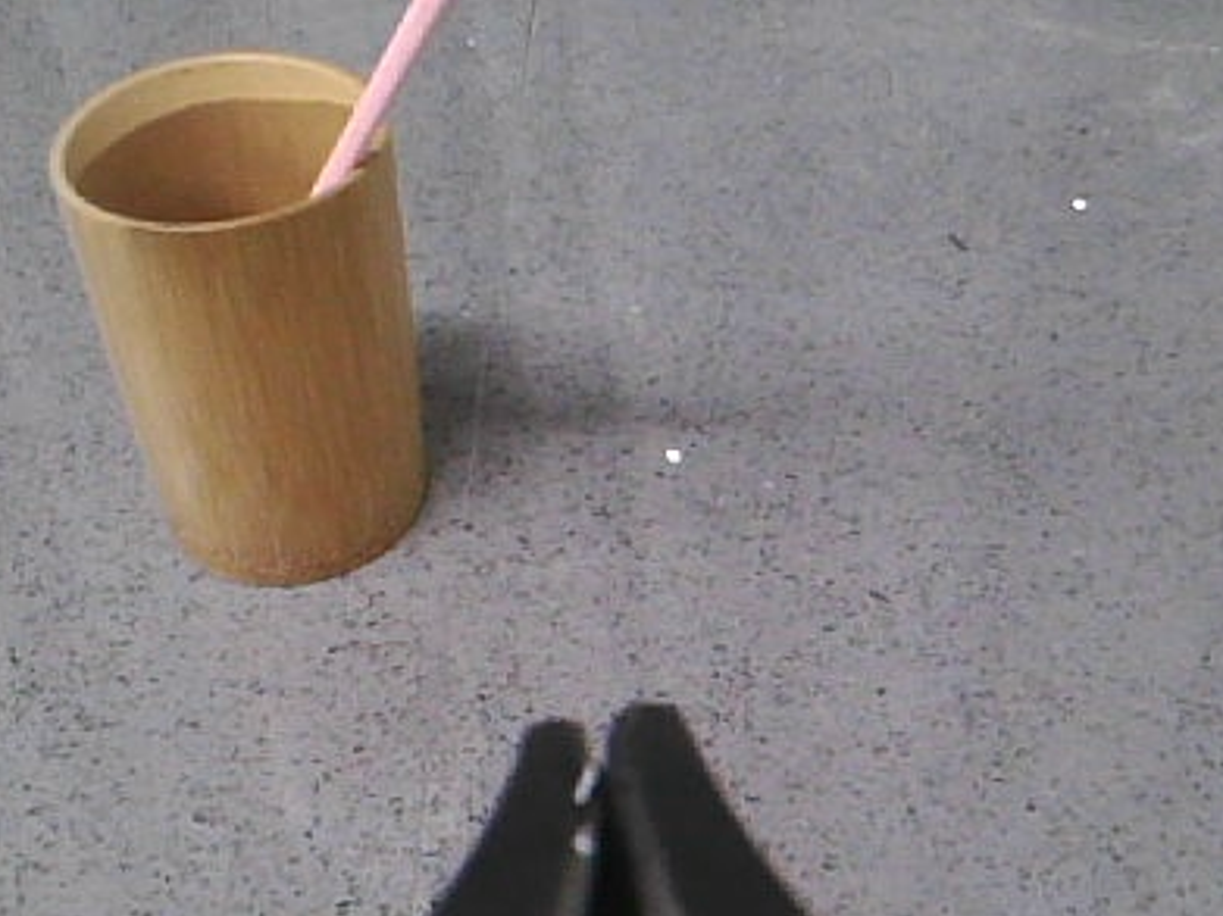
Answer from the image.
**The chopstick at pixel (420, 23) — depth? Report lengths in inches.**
13.1 in.

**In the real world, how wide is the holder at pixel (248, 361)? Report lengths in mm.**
77 mm.

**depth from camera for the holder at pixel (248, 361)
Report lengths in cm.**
38.1 cm.

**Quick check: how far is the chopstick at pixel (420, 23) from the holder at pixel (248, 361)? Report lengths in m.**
0.099 m.

